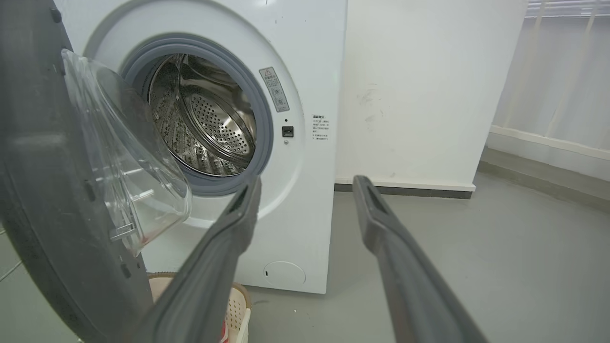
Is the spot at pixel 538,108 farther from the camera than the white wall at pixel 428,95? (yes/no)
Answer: Yes.
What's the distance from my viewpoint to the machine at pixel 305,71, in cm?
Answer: 40.2 cm.
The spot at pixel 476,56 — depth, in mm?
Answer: 871 mm.
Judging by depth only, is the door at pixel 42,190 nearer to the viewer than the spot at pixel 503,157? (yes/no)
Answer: Yes.
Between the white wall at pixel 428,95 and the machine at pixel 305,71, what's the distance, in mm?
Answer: 759 mm.
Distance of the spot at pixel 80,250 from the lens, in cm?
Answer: 16.9 cm.
